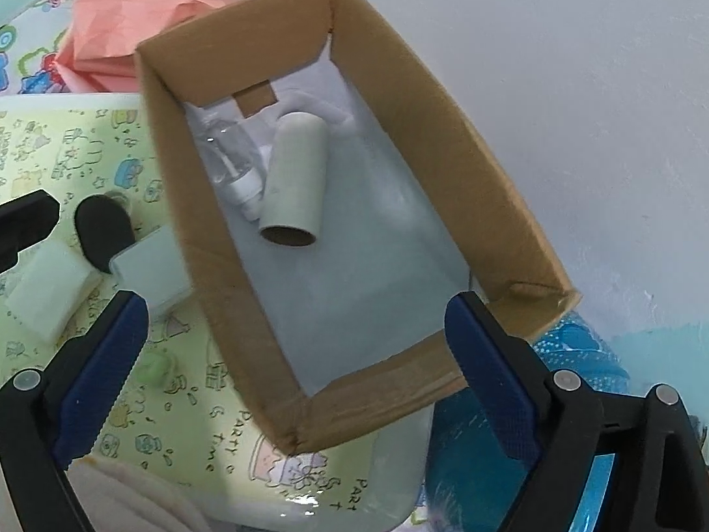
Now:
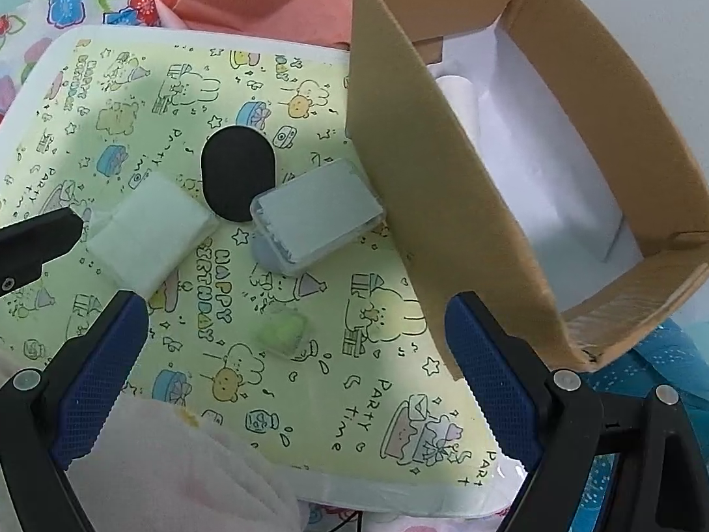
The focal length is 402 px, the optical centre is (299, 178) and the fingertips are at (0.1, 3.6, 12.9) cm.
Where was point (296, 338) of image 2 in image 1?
[164, 374]
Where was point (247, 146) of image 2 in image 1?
[106, 210]
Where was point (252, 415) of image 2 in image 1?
[140, 439]
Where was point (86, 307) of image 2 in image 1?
[16, 351]
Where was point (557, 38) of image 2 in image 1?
[373, 65]
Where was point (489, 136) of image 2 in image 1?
[347, 168]
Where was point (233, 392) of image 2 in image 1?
[123, 419]
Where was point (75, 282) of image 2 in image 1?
[5, 331]
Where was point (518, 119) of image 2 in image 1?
[373, 147]
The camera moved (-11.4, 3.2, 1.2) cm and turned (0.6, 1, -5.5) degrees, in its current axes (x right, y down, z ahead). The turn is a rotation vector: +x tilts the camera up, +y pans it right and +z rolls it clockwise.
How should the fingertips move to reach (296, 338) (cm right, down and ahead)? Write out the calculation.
In image 1: (164, 374)
Lens distortion: too large to triangulate
Depth by eye ≈ 24.2 cm
Right of the camera ≈ -0.2 cm
Down from the camera ≈ 10.2 cm
From the fingertips = (right, down, depth) - fingertips = (-0.2, 10.2, 24.2) - (0.1, 3.6, 12.9) = (-0.3, 6.6, 11.3) cm
Between the fingers? no
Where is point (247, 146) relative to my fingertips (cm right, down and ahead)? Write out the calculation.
In image 1: (106, 210)
Lens distortion: too large to triangulate
Depth by eye ≈ 26.4 cm
Right of the camera = (x - centre x) * depth / focal length = (247 - 299) * 26.4 / 402 = -3.4 cm
Down from the camera = (y - centre y) * depth / focal length = (146 - 178) * 26.4 / 402 = -2.1 cm
From the fingertips = (right, down, depth) - fingertips = (-3.4, -2.1, 26.4) - (0.1, 3.6, 12.9) = (-3.5, -5.7, 13.5) cm
Between the fingers? no
